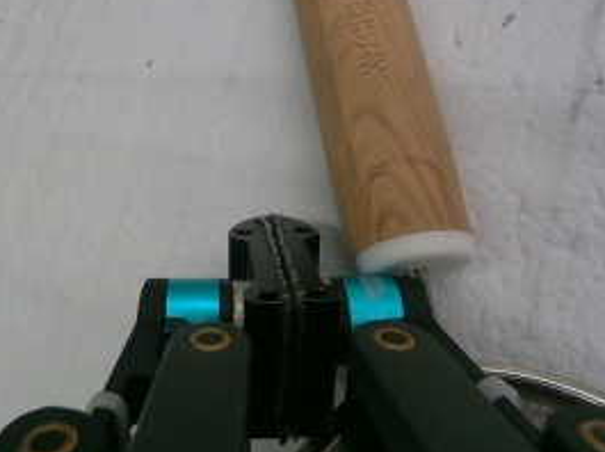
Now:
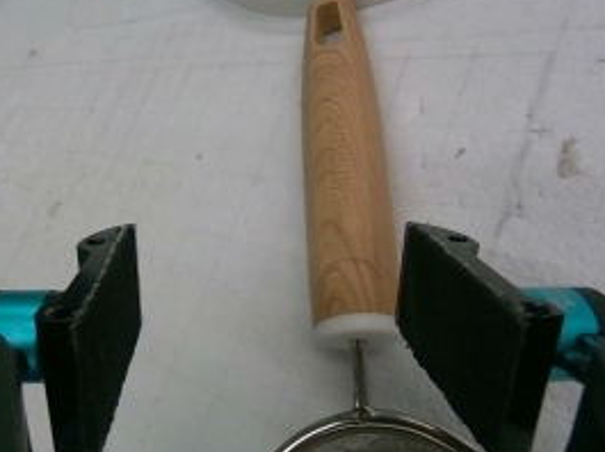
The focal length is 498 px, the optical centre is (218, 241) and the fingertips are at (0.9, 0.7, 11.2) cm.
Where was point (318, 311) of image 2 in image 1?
[362, 233]
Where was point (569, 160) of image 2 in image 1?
out of view
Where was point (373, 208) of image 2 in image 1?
[422, 91]
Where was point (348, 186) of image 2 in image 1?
[384, 62]
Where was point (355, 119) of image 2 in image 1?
out of view
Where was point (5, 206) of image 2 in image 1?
out of view
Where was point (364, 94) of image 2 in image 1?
out of view
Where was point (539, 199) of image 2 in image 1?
out of view
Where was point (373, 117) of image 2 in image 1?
out of view
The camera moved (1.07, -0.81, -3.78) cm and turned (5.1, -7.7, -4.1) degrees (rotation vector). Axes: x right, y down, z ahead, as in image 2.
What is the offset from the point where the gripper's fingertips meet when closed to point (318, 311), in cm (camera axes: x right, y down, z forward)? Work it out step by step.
Same point in image 1: (362, 233)
Lens distortion: small
Without the rotation = (362, 233) rotated by (-5.1, 7.7, 4.1) degrees = (437, 292)
Disparity in x = 437 - 318 = 119 px
Pixels from centre = 437 - 218 = 219 px
Depth = (focal length · move right - pixels from centre · move ahead) / disparity = (498 · 1.07 - 219 · (-3.78)) / 119 = (532.86 - (-827.82)) / 119 = 1360.68 / 119 = 11.4 cm
Right of the camera = (x - centre x) · depth / focal length = (318 - 218) · 11.4 / 498 = 2.3 cm
Down from the camera = (y - centre y) · depth / focal length = (311 - 241) · 11.4 / 498 = 1.6 cm
From the fingertips = (right, down, depth) - fingertips = (2.3, 1.6, 11.4) - (0.9, 0.7, 11.2) = (1.4, 0.9, 0.2) cm
Would the fingertips close on that exact spot? yes
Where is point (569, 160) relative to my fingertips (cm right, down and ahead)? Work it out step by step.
Same point in image 1: out of view, so can't triangulate
Depth by eye ≈ 11.9 cm
Right of the camera = (x - centre x) · depth / focal length = (569 - 218) · 11.9 / 498 = 8.4 cm
Down from the camera = (y - centre y) · depth / focal length = (160 - 241) · 11.9 / 498 = -1.9 cm
From the fingertips = (right, down, depth) - fingertips = (8.4, -1.9, 11.9) - (0.9, 0.7, 11.2) = (7.5, -2.6, 0.7) cm
Would the fingertips close on that exact spot? no
